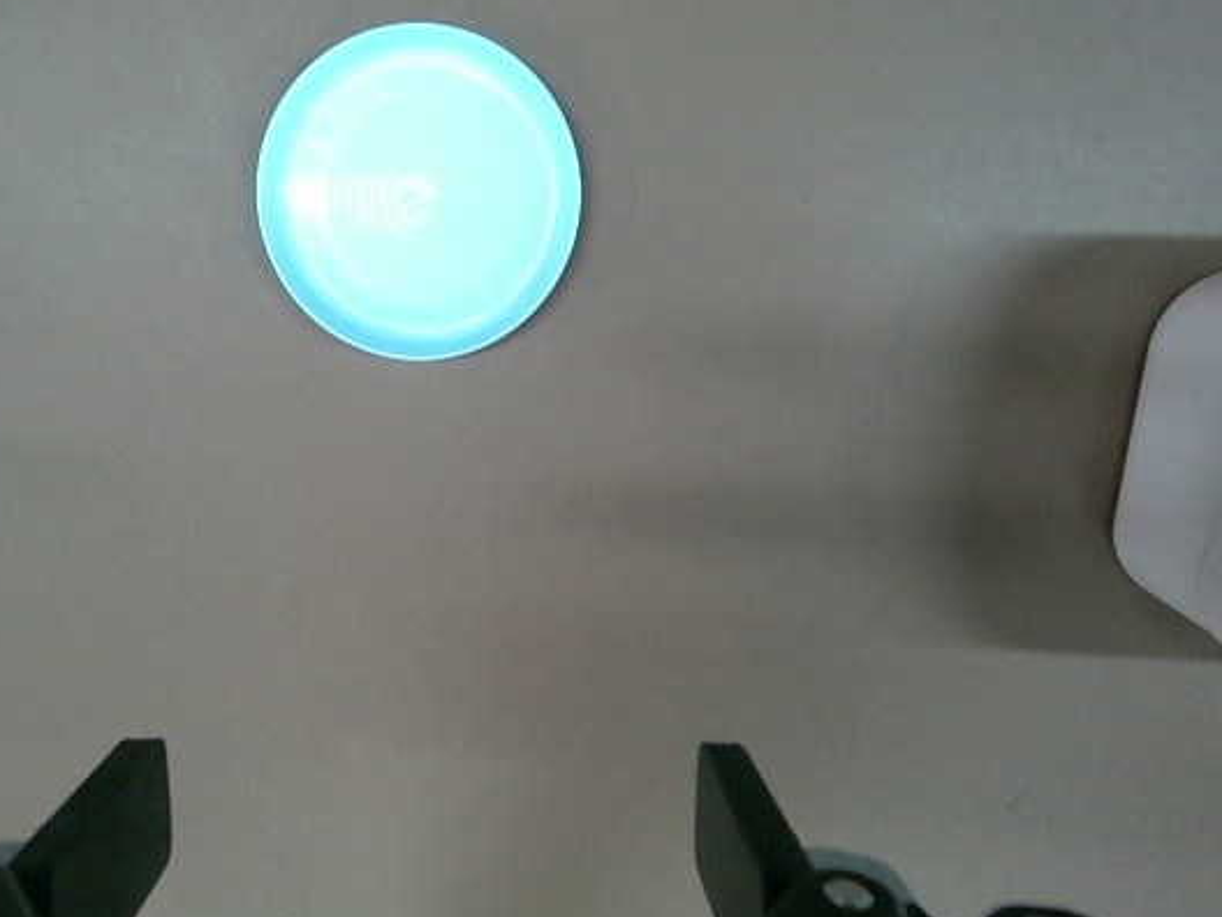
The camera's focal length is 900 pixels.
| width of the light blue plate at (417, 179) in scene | 18.4 cm |
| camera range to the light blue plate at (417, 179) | 52.0 cm |
